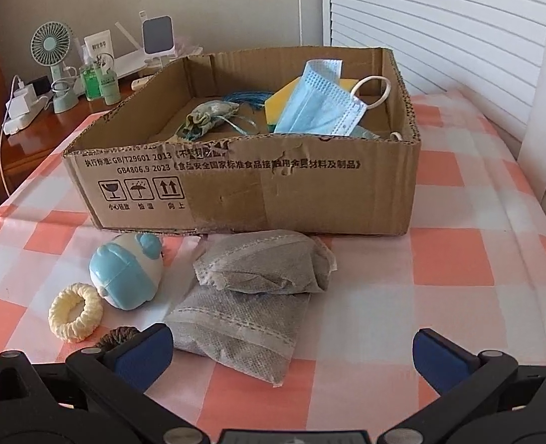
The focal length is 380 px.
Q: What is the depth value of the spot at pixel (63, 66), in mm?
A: 687 millimeters
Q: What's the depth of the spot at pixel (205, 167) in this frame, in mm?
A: 231 millimeters
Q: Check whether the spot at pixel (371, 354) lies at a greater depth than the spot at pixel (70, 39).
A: no
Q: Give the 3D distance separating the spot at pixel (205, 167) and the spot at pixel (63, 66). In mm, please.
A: 698 millimeters
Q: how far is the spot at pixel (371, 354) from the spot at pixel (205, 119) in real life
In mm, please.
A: 257 millimeters
